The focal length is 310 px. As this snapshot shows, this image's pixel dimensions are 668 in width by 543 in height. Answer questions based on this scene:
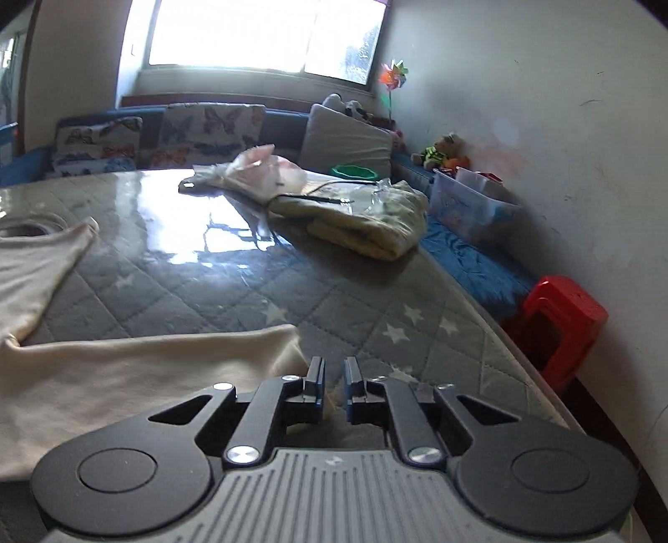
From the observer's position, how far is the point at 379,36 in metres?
2.179

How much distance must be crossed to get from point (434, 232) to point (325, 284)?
1179 millimetres

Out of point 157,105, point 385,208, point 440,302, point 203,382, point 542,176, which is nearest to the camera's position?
point 203,382

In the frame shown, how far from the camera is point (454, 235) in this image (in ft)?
4.538

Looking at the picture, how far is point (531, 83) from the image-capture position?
1.087 m

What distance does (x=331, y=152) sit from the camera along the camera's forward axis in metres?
1.759

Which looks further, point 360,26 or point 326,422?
point 360,26

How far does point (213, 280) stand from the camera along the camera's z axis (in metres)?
0.263

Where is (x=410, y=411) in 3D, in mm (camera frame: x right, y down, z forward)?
(20, 32, 76)

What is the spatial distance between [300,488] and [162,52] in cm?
294.3

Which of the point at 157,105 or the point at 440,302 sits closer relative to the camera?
the point at 440,302

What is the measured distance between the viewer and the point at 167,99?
5.277 feet

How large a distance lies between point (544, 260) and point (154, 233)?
148.6cm

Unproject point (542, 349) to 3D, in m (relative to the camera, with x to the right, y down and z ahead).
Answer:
(0.817, 0.238, 1.004)

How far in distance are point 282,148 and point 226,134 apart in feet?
1.234

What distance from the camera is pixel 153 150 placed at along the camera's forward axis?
4.751ft

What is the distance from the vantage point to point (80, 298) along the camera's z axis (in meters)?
0.201
